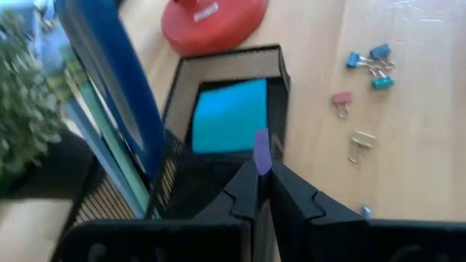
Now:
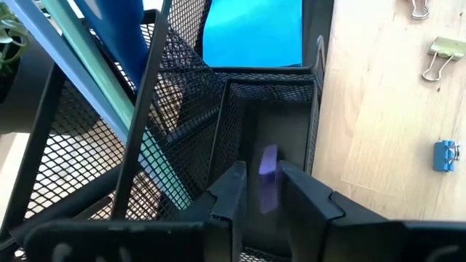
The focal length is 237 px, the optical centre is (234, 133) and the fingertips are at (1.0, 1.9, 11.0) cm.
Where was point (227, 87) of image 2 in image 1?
[211, 166]
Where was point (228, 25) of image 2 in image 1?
[212, 117]
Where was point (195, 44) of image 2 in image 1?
[186, 133]
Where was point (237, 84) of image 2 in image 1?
[218, 163]
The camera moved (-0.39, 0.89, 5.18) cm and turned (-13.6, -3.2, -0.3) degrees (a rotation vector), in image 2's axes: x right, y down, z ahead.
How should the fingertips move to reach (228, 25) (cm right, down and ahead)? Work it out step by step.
Same point in image 1: (212, 117)
Lens distortion: small
Without the rotation = (212, 117) rotated by (13.6, 3.2, 0.3) degrees = (225, 59)
Shift in y = 59 - 25 = 34 px
Pixels from centre = 59 - 133 = -74 px
Depth = (focal length · move down - pixels from centre · move ahead) / shift = (237 · 0.89 - (-74) · 5.18) / 34 = (210.93 - (-383.32)) / 34 = 594.25 / 34 = 17.5 cm
Right of the camera = (x - centre x) · depth / focal length = (228 - 234) · 17.5 / 237 = -0.4 cm
Down from the camera = (y - centre y) · depth / focal length = (25 - 133) · 17.5 / 237 = -8.0 cm
From the fingertips = (right, down, depth) - fingertips = (-0.4, -8.0, 17.5) - (1.0, 1.9, 11.0) = (-1.4, -9.9, 6.5) cm
Is that point where the fingertips would close? no
